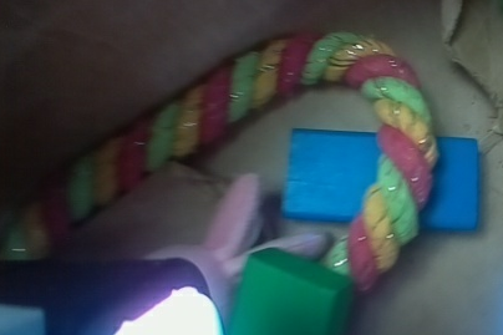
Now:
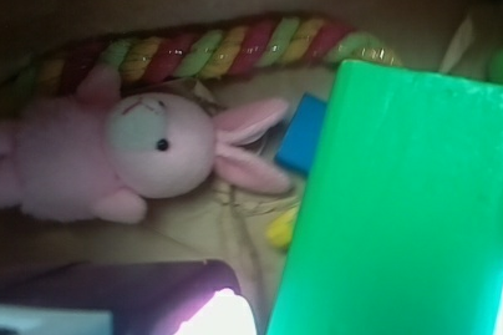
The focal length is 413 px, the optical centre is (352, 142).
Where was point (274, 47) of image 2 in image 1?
[236, 95]
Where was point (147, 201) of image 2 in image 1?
hidden
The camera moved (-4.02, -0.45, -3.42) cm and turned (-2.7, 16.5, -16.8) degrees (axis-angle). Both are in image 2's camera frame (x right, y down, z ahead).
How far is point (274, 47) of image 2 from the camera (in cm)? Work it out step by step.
In image 1: (236, 95)
Lens distortion: small
Without the rotation = (236, 95) rotated by (2.7, -16.5, 16.8) degrees = (118, 13)
Shift in x = 118 - 274 = -156 px
Pixels from centre = 118 - 352 = -234 px
Depth = (focal length * move right - pixels from centre * move ahead) / shift = (413 * (-4.02) - (-234) * (-3.42)) / (-156) = (-1660.26 - 800.28) / (-156) = -2460.54 / (-156) = 15.8 cm
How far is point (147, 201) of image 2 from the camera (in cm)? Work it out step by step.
In image 1: hidden, so can't triangulate
Depth by eye ~ 16.2 cm
